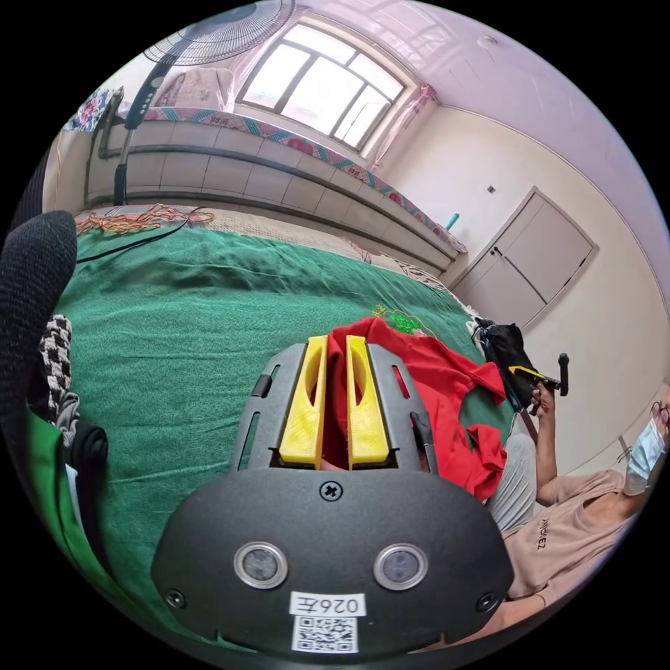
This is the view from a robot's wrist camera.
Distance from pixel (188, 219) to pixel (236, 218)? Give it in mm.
199 mm
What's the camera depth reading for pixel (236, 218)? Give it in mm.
631 mm
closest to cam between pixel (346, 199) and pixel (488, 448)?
pixel (488, 448)
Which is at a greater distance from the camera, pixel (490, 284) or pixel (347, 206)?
pixel (490, 284)
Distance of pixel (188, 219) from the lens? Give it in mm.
482 mm
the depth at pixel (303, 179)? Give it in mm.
1105 mm
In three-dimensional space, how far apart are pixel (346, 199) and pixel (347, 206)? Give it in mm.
74 mm
